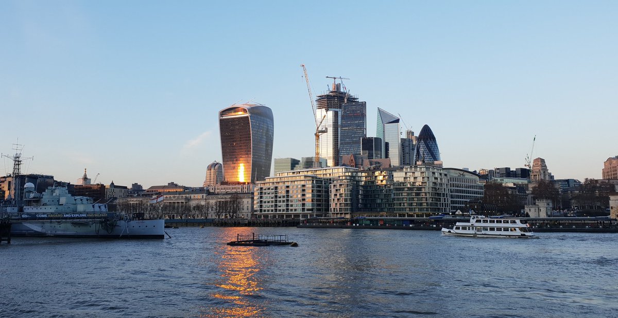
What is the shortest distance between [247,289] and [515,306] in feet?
86.2

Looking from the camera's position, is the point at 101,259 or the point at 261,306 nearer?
the point at 261,306

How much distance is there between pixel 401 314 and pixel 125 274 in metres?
38.5

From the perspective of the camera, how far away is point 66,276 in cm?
6066

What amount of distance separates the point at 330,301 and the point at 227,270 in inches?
931

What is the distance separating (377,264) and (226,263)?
74.9ft

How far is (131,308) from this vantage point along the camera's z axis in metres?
42.9

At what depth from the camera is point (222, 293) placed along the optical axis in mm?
49656

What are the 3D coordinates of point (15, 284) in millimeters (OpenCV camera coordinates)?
(-33143, 14229, 54531)

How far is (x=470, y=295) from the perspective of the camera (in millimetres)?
48250

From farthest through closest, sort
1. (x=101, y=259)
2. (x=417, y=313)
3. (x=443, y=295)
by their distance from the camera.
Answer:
(x=101, y=259)
(x=443, y=295)
(x=417, y=313)

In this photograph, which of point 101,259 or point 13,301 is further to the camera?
point 101,259

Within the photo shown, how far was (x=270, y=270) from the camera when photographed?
64.8m

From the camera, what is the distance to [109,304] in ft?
147

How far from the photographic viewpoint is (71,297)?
47.7 m

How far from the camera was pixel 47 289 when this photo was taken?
51625 millimetres

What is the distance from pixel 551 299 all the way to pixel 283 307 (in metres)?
25.7

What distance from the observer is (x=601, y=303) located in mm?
44312

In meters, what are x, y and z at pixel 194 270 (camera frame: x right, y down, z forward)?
(-15.53, 15.25, 65.69)

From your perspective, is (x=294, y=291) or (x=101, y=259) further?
(x=101, y=259)

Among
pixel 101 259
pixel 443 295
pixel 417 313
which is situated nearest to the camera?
pixel 417 313

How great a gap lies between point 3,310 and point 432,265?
52083 mm

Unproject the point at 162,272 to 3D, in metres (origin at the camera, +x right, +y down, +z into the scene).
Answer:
(-19.26, 15.05, 63.66)
